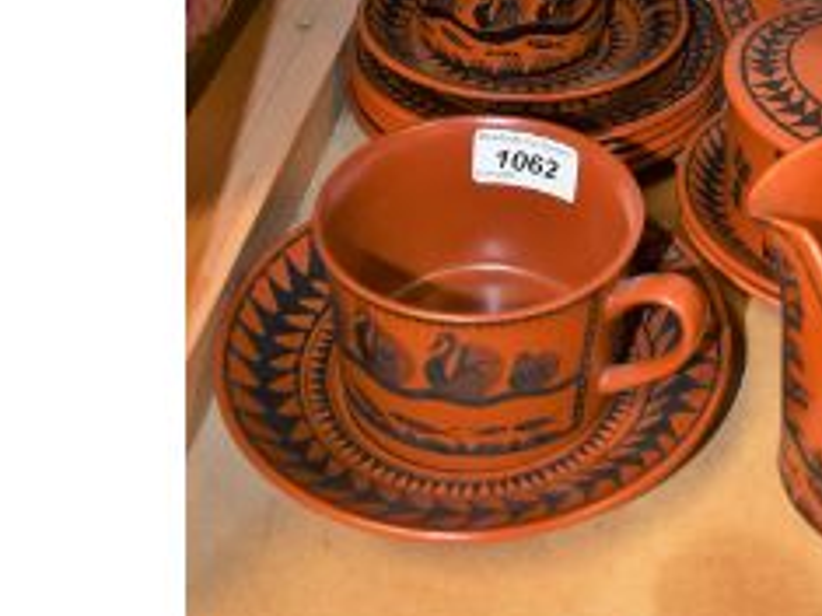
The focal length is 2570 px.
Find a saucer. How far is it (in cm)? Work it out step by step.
Location: (417, 498)
Opposite edges: (215, 393), (711, 428)
Size in pixels = √((711 − 215)² + (428 − 393)²) = 497 px
Physical size ≈ 15.5 cm
Depth = focal length × physical size ÷ size in pixels = 2570 × 15.5 ÷ 497 = 80.2 cm
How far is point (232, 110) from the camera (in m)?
0.917
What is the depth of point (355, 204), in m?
0.828
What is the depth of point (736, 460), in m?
0.821
